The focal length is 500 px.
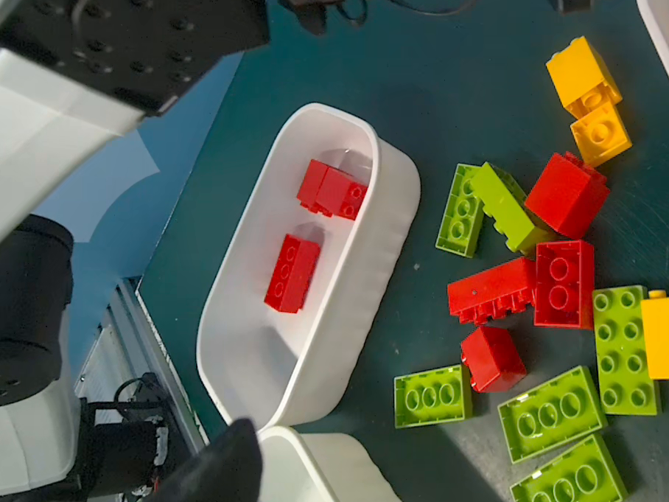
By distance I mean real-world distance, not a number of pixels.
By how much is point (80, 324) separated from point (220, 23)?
81.4 cm

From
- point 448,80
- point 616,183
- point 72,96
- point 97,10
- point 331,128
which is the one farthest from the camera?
point 331,128

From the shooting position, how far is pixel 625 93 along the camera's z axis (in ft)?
0.930

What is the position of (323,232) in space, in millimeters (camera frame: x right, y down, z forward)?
(-7, -19, 519)

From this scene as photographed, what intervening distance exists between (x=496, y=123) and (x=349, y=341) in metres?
0.201

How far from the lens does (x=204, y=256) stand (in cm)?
71.3

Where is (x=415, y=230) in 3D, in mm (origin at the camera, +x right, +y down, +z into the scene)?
(68, -16, 421)

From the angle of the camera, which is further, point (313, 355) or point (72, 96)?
point (313, 355)

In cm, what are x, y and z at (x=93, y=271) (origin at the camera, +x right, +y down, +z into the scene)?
(-33.5, 1.7, 88.8)

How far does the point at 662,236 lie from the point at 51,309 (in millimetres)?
378

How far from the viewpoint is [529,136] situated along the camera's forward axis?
13.44 inches

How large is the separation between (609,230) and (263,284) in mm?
351

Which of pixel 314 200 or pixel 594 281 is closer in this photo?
pixel 594 281

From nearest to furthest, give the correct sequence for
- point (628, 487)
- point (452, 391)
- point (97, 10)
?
point (97, 10) < point (628, 487) < point (452, 391)

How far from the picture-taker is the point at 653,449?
24.8 cm

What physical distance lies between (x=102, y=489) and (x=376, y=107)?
0.446m

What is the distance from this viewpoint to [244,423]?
99 millimetres

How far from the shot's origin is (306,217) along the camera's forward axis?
0.529m

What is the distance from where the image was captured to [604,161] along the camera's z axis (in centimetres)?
28.4

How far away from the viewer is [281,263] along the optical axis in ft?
1.729

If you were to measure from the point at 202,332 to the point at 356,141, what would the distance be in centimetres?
21.4

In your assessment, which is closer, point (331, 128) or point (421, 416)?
point (421, 416)

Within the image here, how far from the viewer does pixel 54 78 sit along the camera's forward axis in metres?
0.211
